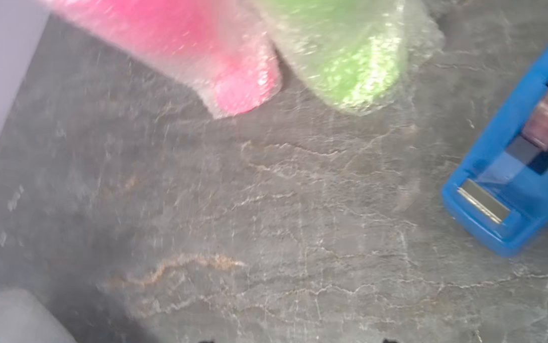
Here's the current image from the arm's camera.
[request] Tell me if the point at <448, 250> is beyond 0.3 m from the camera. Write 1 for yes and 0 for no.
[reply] 0
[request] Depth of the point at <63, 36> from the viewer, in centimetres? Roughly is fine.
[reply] Around 60 cm.
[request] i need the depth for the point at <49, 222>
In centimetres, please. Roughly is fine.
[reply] Around 45 cm.
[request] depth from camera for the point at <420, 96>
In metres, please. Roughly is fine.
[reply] Around 0.25 m.
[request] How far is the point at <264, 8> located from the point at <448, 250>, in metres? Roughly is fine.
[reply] Around 0.18 m.
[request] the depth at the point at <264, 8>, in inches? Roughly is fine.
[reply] Around 8 in.
